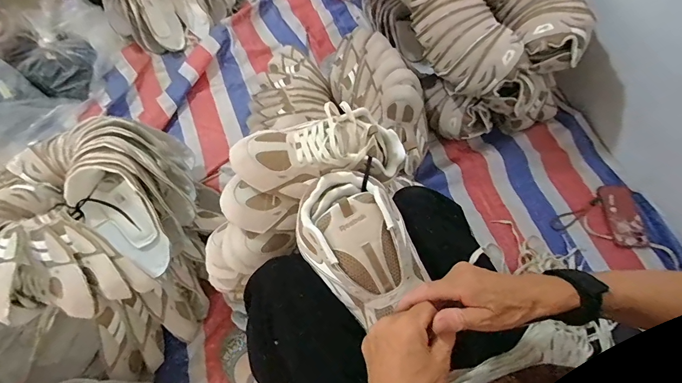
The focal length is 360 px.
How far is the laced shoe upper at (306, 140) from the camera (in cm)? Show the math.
Edges: (229, 155), (399, 138)
Actual size across the line of sight ≈ 26.0 cm
Apparent size = sqrt((399 - 229)^2 + (155 - 138)^2) = 171 px
Distance = focal length * actual size / apparent size = 360 * 26.0 / 171 = 54.7 cm
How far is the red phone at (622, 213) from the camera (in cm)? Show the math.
Edges: (612, 185), (633, 247)
Actual size across the line of sight ≈ 16.4 cm
Apparent size = sqrt((633 - 612)^2 + (247 - 185)^2) = 65 px
Distance = focal length * actual size / apparent size = 360 * 16.4 / 65 = 90.8 cm
